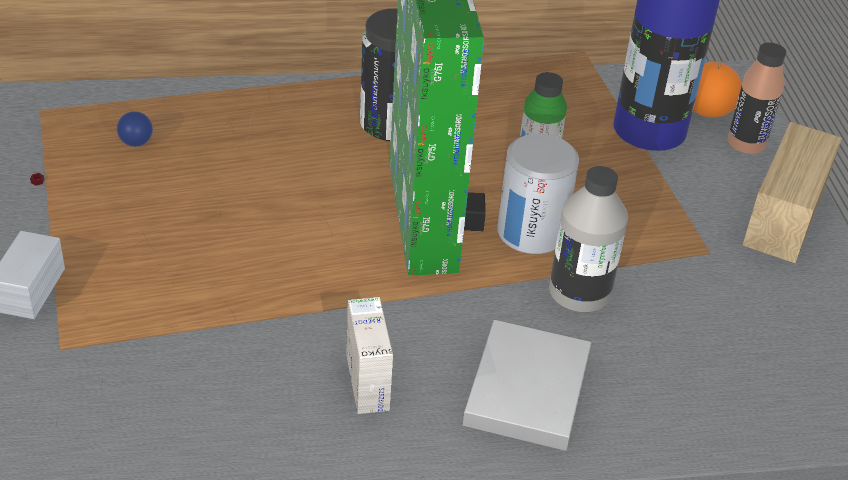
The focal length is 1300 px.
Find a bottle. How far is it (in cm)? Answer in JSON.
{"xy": [545, 107], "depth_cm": 142.9}
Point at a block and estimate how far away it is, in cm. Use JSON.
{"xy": [791, 192], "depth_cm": 135.5}
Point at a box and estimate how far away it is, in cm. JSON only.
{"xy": [434, 128], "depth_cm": 120.9}
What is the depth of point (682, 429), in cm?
120.5
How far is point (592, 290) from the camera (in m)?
1.290
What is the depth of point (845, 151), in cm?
262.1
